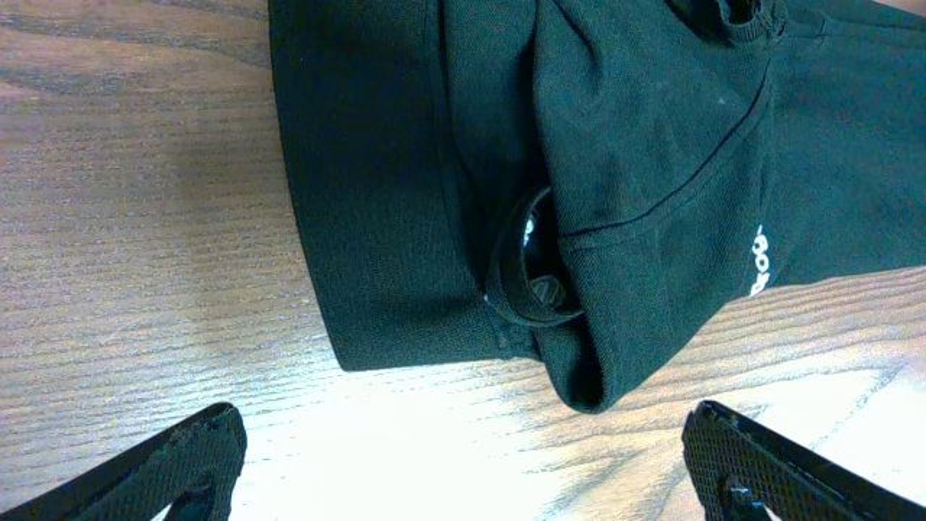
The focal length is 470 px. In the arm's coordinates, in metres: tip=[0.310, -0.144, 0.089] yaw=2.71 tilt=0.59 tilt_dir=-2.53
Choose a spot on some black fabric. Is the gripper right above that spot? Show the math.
Black fabric: at (712, 120)
Spot straight below the gripper: (386, 355)
Offset right in the picture ≈ 0.148 m
Offset up in the picture ≈ 0.106 m
Picture right, in the arm's axes = (cos(yaw), sin(yaw)) = (cos(2.71), sin(2.71)) = (-0.908, 0.418)
Picture up, in the arm's axes = (-sin(yaw), cos(yaw)) = (-0.418, -0.908)
Move = offset right * picture right + offset up * picture up = 0.148 * (-0.908, 0.418) + 0.106 * (-0.418, -0.908) = (-0.179, -0.034) m
Goal = tip + move = (0.310, -0.144) + (-0.179, -0.034) = (0.131, -0.178) m
Distance to move = sqrt((-0.179)^2 + (-0.034)^2) = 0.182 m
Lined up (within 0.02 m)? 0.182 >= 0.02, so no
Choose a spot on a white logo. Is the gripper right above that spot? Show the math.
White logo: at (760, 245)
Spot straight below the gripper: (386, 355)
Offset right in the picture ≈ 0.174 m
Offset up in the picture ≈ 0.048 m
Picture right, in the arm's axes = (cos(yaw), sin(yaw)) = (cos(2.71), sin(2.71)) = (-0.908, 0.418)
Picture up, in the arm's axes = (-sin(yaw), cos(yaw)) = (-0.418, -0.908)
Move = offset right * picture right + offset up * picture up = 0.174 * (-0.908, 0.418) + 0.048 * (-0.418, -0.908) = (-0.178, 0.029) m
Goal = tip + move = (0.310, -0.144) + (-0.178, 0.029) = (0.132, -0.115) m
Distance to move = sqrt((-0.178)^2 + 0.029^2) = 0.180 m
Lined up (within 0.02 m)? 0.180 >= 0.02, so no
